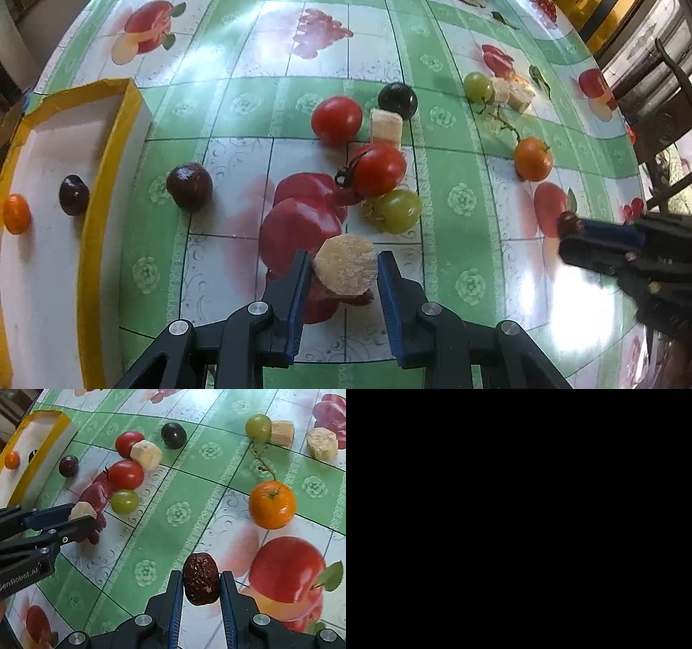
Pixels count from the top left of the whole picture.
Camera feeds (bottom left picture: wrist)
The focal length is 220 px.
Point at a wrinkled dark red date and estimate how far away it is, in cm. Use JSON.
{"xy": [200, 578], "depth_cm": 11.1}
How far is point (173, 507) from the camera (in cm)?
19.6
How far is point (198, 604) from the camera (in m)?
0.11
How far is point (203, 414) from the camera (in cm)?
22.4
